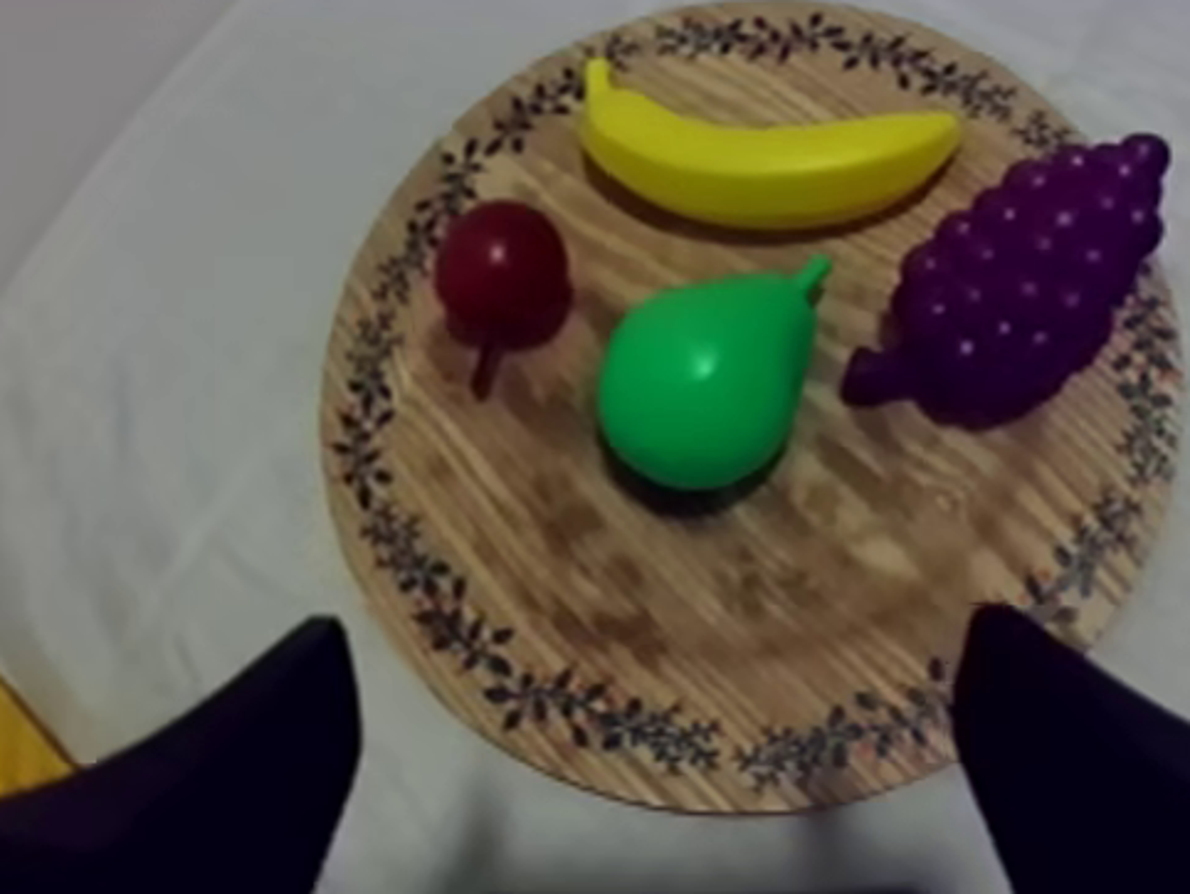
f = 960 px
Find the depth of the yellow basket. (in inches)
No yellow basket in view.
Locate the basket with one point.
Not in this picture.
Locate the round wooden board with one point.
x=806, y=591
I'm about to grab the small red fruit. How wide is it? (in inches)
1.9 in.
